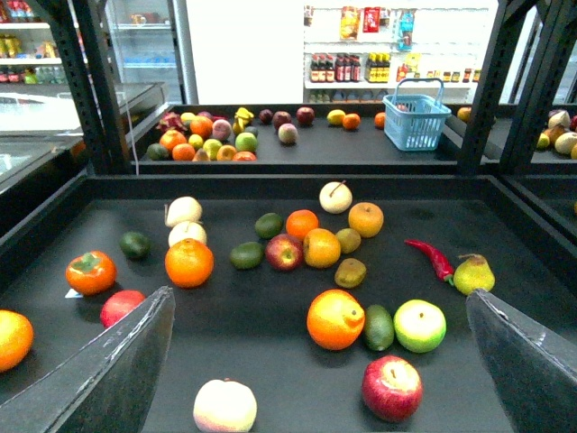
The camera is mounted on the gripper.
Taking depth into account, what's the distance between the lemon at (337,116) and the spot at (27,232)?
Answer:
50.8 inches
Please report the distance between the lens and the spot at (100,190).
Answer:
40.4 inches
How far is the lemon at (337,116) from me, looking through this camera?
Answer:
65.3 inches
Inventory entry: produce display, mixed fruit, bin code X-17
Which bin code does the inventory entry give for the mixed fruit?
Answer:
The inventory entry gives the bin code X-17.
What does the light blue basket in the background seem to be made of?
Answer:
It seems to be made of plastic.
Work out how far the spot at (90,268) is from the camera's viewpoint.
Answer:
26.7 inches
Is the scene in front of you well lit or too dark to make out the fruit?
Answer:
The scene is well lit, and the fruit is easy to make out.
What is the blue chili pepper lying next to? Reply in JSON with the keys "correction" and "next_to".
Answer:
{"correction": "The chili pepper is red, not blue.", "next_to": "a yellow-green pear"}
